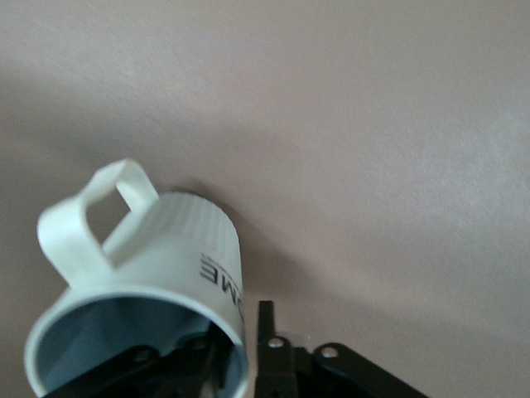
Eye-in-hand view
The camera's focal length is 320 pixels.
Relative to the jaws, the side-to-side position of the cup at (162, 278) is 1.1 in left.
